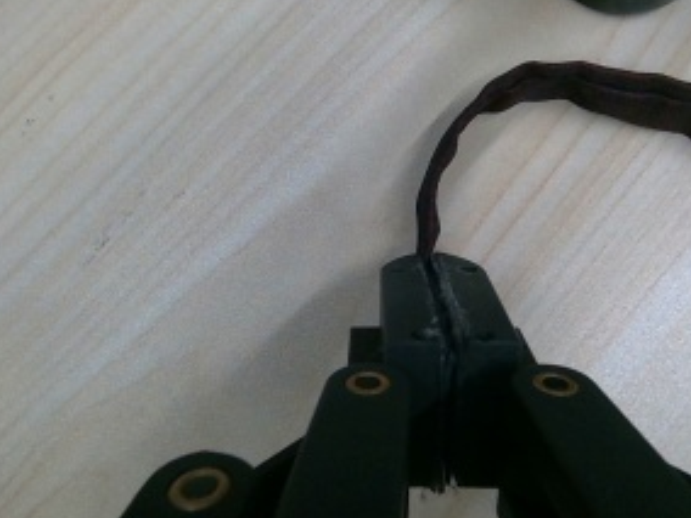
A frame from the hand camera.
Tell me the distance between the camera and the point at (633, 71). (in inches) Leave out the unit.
4.3
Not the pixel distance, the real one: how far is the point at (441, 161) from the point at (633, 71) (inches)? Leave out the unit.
1.8
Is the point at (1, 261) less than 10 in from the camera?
Yes
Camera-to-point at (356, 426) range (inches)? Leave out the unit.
2.5
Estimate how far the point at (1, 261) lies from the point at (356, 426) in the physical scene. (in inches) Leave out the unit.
3.9
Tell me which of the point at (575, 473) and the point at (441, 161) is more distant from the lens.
point at (441, 161)
